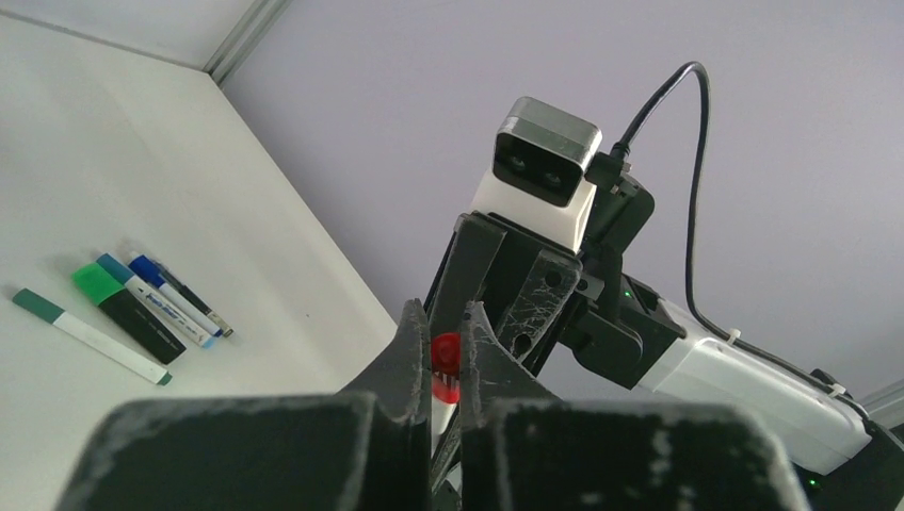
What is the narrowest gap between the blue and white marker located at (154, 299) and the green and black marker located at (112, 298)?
1.7 centimeters.
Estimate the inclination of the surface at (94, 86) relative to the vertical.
90 degrees.
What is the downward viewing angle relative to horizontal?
19 degrees.
